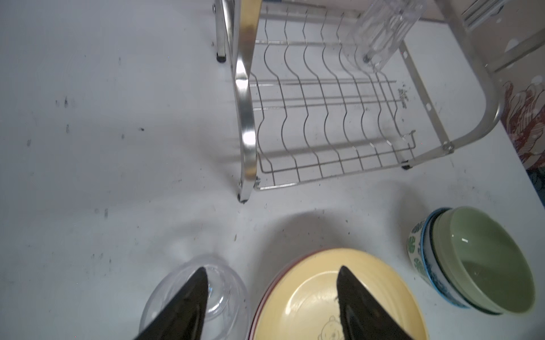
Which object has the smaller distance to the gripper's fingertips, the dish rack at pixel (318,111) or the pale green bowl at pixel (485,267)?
The dish rack
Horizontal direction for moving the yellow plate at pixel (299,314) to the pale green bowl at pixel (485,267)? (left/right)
Right
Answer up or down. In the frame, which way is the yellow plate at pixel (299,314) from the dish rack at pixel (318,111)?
Down
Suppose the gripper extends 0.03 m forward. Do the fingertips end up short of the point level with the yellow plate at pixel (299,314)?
Yep
